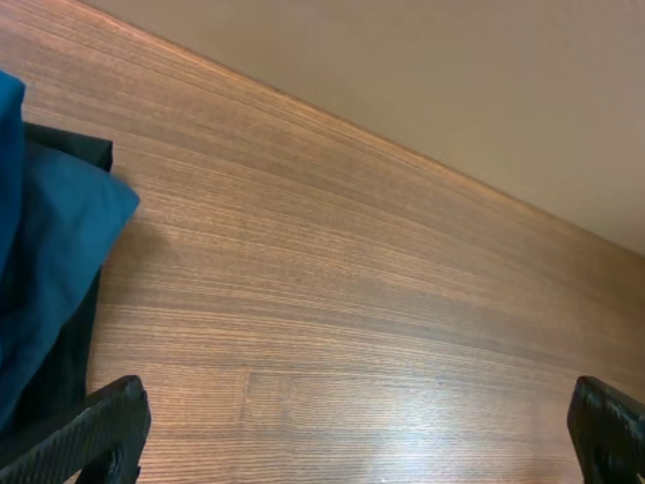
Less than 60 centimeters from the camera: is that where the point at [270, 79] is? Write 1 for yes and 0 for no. 1
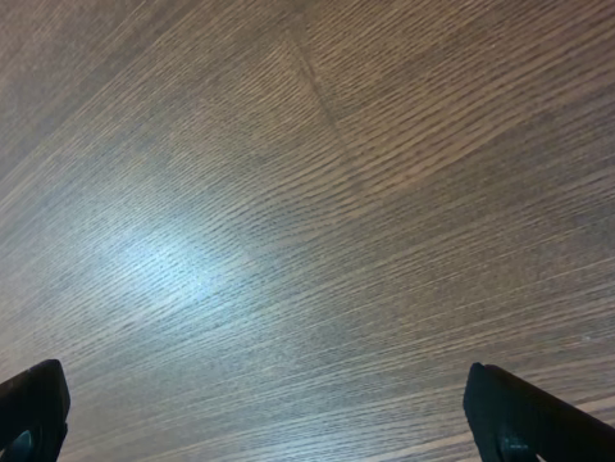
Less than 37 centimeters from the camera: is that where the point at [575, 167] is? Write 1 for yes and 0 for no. 1
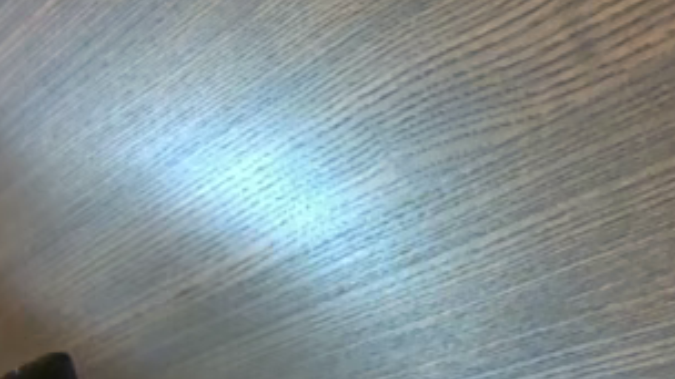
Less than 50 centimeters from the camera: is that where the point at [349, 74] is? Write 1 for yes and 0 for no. 1
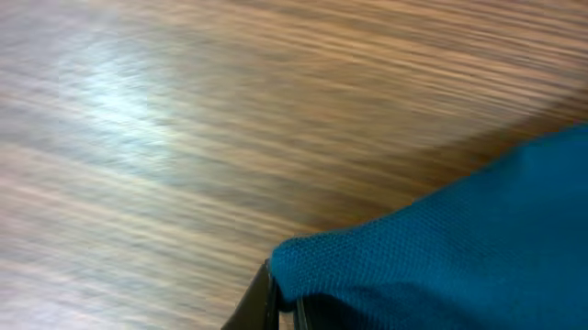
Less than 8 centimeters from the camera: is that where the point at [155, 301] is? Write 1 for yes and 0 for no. 0
